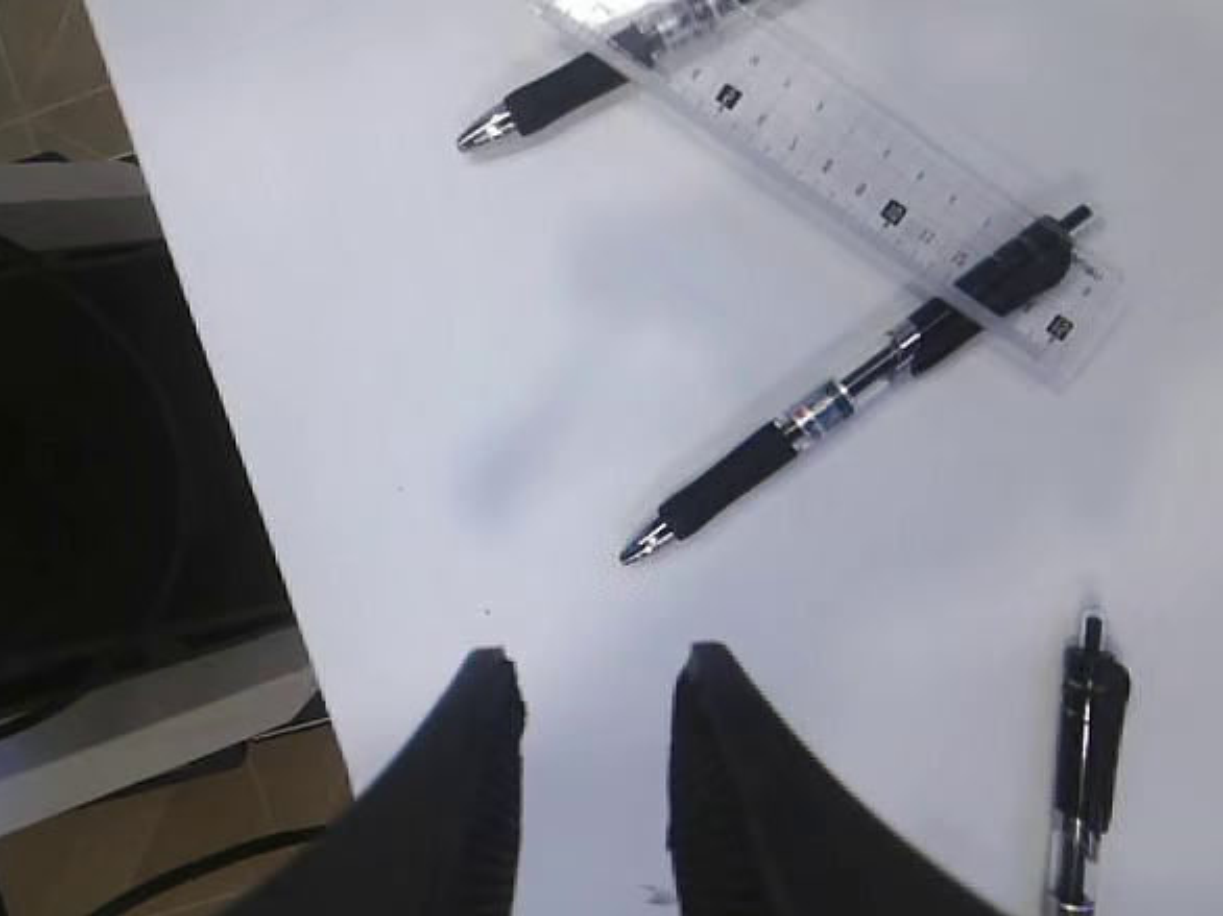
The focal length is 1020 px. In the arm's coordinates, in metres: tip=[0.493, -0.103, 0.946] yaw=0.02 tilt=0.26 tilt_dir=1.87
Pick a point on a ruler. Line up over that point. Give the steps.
Ruler: pixel (725, 63)
Where the gripper would land: (618, 450)
Gap right in the image ≈ 0.026 m
Gap up in the image ≈ 0.100 m
Image right, in the arm's axes = (cos(yaw), sin(yaw)) = (cos(0.02), sin(0.02)) = (1.000, 0.020)
Image up, in the arm's axes = (-sin(yaw), cos(yaw)) = (-0.020, 1.000)
Move = gap right · image right + gap up · image up = 0.026 · (1.000, 0.020) + 0.100 · (-0.020, 1.000) = (0.024, 0.101) m
Goal = tip + move = (0.493, -0.103) + (0.024, 0.101) = (0.517, -0.002) m
Length of the move = √(0.024² + 0.101²) = 0.104 m
Lined up already (within 0.02 m)? 0.104 ≥ 0.02, so no
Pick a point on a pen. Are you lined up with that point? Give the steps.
Pen: pixel (1096, 683)
Where the gripper would land: (618, 450)
Gap right in the image ≈ 0.125 m
Gap up in the image ≈ -0.057 m
Image right, in the arm's axes = (cos(yaw), sin(yaw)) = (cos(0.02), sin(0.02)) = (1.000, 0.020)
Image up, in the arm's axes = (-sin(yaw), cos(yaw)) = (-0.020, 1.000)
Move = gap right · image right + gap up · image up = 0.125 · (1.000, 0.020) + (-0.057) · (-0.020, 1.000) = (0.126, -0.054) m
Goal = tip + move = (0.493, -0.103) + (0.126, -0.054) = (0.619, -0.157) m
Length of the move = √(0.126² + (-0.054)²) = 0.137 m
Lined up (within 0.02 m)? 0.137 ≥ 0.02, so no
